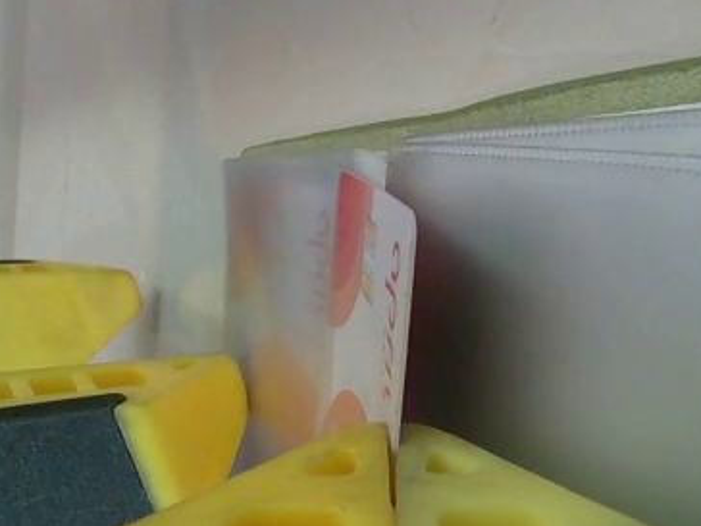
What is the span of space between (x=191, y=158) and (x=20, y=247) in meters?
0.382

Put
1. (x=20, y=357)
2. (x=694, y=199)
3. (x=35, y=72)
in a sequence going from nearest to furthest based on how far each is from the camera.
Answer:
(x=694, y=199)
(x=20, y=357)
(x=35, y=72)

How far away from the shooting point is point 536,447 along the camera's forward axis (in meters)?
0.101

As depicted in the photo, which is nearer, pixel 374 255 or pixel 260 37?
pixel 374 255

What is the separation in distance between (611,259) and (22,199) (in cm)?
54.3

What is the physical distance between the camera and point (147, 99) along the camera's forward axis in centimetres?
27.5

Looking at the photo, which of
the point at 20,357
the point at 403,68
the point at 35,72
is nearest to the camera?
the point at 403,68

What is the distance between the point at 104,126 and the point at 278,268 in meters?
0.214

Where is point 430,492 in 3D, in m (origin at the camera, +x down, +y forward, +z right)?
(0.022, 0.076, 0.008)

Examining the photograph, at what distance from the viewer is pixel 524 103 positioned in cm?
10.4

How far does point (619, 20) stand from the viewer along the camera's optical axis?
9.1cm

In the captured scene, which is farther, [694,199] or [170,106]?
[170,106]

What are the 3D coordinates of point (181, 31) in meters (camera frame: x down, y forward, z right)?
(-0.075, 0.243, -0.055)

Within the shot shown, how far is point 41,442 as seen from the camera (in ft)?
0.415

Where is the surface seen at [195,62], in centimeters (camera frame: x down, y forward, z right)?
(-6.2, 23.0, -4.8)

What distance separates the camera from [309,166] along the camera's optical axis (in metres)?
0.146

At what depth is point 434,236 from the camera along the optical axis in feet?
0.382

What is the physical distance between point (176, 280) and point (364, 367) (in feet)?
0.446

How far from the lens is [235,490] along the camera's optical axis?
77 mm

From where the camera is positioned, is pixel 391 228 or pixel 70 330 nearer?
pixel 391 228

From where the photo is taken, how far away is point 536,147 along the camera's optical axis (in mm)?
101

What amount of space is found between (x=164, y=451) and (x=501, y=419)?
6.4 cm

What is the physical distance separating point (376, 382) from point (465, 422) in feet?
0.047
